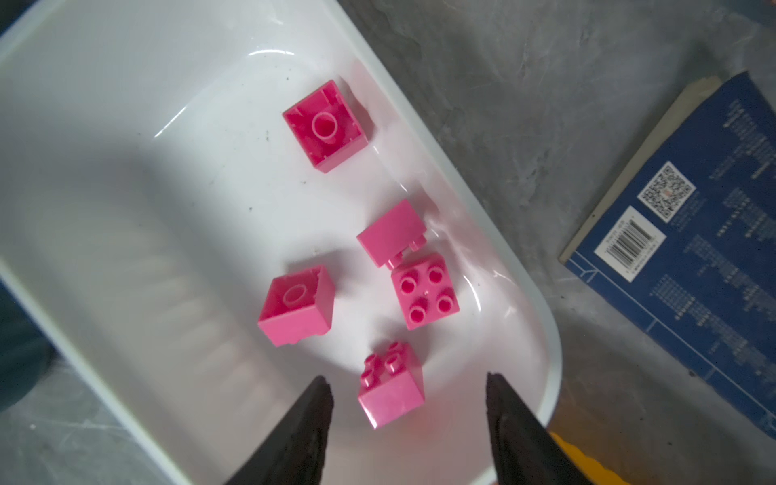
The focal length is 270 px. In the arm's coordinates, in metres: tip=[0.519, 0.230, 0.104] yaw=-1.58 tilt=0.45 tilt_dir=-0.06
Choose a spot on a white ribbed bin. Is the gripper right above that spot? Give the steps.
White ribbed bin: pixel (167, 209)
Spot straight below the gripper: (402, 319)
Offset right in the image ≈ -0.141 m
Offset up in the image ≈ 0.063 m
Image right, in the arm's axes = (cos(yaw), sin(yaw)) = (cos(-1.58), sin(-1.58)) = (-0.009, -1.000)
Image up, in the arm's axes = (-sin(yaw), cos(yaw)) = (1.000, -0.009)
Move = offset right * image right + offset up * image up = -0.141 * (-0.009, -1.000) + 0.063 * (1.000, -0.009) = (0.064, 0.140) m
Goal = tip + move = (0.519, 0.230) + (0.064, 0.140) = (0.583, 0.370) m
Length of the move = sqrt(0.064^2 + 0.140^2) = 0.154 m
Lined up (within 0.02 m)? 0.154 >= 0.02, so no
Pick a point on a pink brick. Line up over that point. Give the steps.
Pink brick: pixel (391, 389)
Spot straight below the gripper: (402, 319)
Offset right in the image ≈ -0.008 m
Offset up in the image ≈ -0.028 m
Image right, in the arm's axes = (cos(yaw), sin(yaw)) = (cos(-1.58), sin(-1.58)) = (-0.009, -1.000)
Image up, in the arm's axes = (-sin(yaw), cos(yaw)) = (1.000, -0.009)
Move = offset right * image right + offset up * image up = -0.008 * (-0.009, -1.000) + (-0.028) * (1.000, -0.009) = (-0.028, 0.008) m
Goal = tip + move = (0.519, 0.230) + (-0.028, 0.008) = (0.491, 0.238) m
Length of the move = sqrt((-0.028)^2 + 0.008^2) = 0.029 m
Lined up before the move (within 0.02 m)? 0.029 >= 0.02, so no
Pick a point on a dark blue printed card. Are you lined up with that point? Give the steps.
Dark blue printed card: pixel (692, 260)
Spot straight below the gripper: (402, 319)
Offset right in the image ≈ 0.180 m
Offset up in the image ≈ 0.037 m
Image right, in the arm's axes = (cos(yaw), sin(yaw)) = (cos(-1.58), sin(-1.58)) = (-0.009, -1.000)
Image up, in the arm's axes = (-sin(yaw), cos(yaw)) = (1.000, -0.009)
Move = offset right * image right + offset up * image up = 0.180 * (-0.009, -1.000) + 0.037 * (1.000, -0.009) = (0.035, -0.180) m
Goal = tip + move = (0.519, 0.230) + (0.035, -0.180) = (0.554, 0.050) m
Length of the move = sqrt(0.035^2 + (-0.180)^2) = 0.183 m
Lined up (within 0.02 m)? 0.183 >= 0.02, so no
